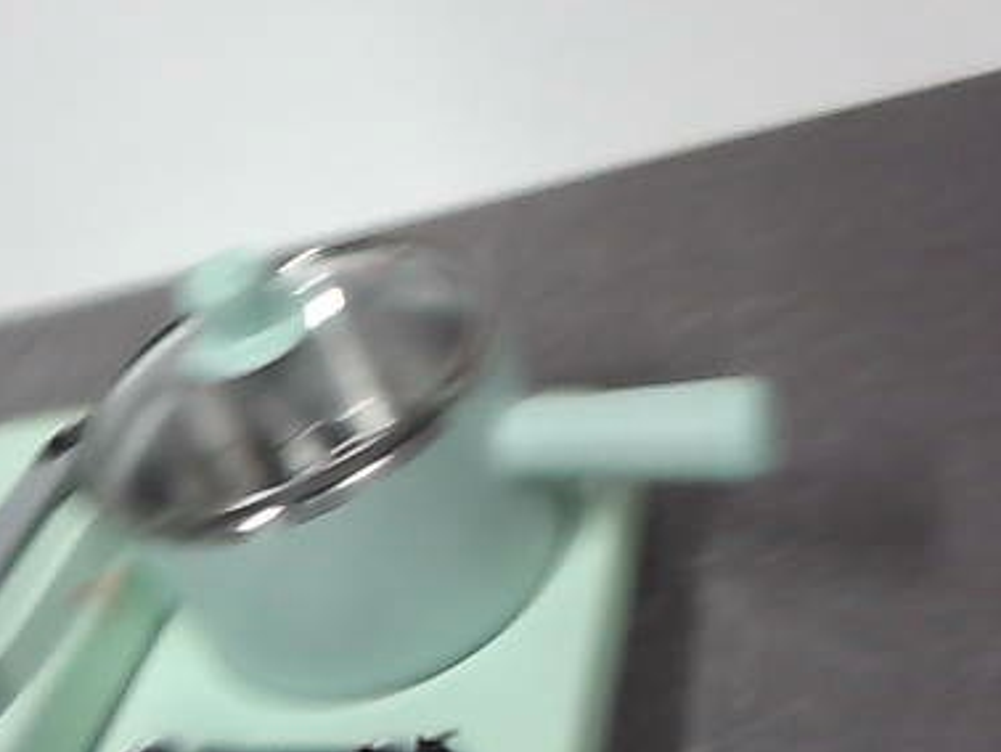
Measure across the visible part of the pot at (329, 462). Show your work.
True size ≈ 16.9 cm
Opposite edges: (324, 249), (352, 696)
Apparent size = sqrt((352 - 324)^2 + (696 - 249)^2) = 448 px
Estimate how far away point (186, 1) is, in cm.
76.3
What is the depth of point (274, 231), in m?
0.866
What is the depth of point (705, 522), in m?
0.483
